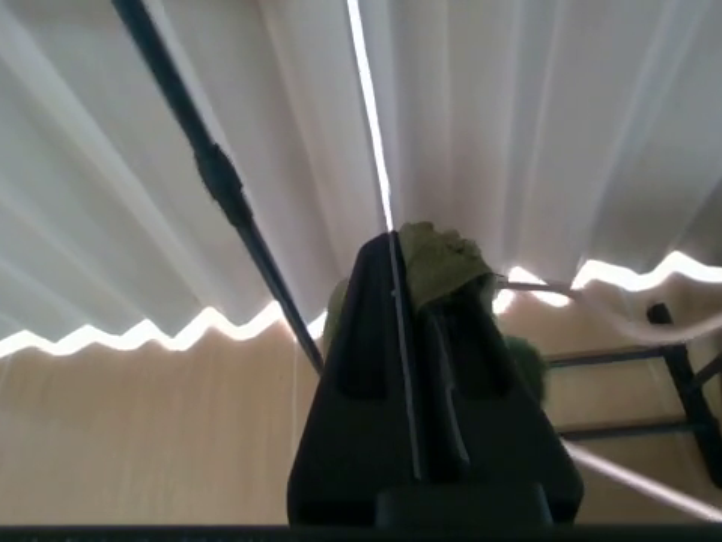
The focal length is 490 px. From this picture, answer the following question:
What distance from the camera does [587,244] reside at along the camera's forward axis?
1035 millimetres

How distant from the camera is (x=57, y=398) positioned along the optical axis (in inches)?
48.88

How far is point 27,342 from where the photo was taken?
1336 millimetres

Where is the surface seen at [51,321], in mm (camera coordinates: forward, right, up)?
(1262, -799, -130)

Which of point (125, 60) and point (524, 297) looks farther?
point (524, 297)

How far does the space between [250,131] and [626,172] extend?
0.659 metres

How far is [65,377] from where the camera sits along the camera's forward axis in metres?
1.269

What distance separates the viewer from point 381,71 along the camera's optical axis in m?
0.671

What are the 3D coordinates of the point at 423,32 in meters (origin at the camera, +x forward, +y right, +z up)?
(0.641, 0.081, 0.314)

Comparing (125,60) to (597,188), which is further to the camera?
(597,188)

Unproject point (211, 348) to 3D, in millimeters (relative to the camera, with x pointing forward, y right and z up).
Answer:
(1249, -383, -197)

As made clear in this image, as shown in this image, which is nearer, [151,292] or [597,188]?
[597,188]

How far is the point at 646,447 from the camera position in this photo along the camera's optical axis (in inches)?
38.82

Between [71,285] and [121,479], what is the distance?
45.8 centimetres

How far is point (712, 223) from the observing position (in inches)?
38.65

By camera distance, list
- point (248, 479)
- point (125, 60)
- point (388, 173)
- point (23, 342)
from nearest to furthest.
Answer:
point (125, 60), point (388, 173), point (248, 479), point (23, 342)

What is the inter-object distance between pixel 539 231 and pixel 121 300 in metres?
0.972

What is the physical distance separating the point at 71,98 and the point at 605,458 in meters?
1.155

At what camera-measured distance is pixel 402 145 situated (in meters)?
0.791

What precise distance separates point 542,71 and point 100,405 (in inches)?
47.83

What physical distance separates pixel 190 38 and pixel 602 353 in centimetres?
101.9

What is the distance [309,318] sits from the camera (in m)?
1.211

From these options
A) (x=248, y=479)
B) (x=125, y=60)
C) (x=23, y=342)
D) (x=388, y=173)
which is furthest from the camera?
(x=23, y=342)
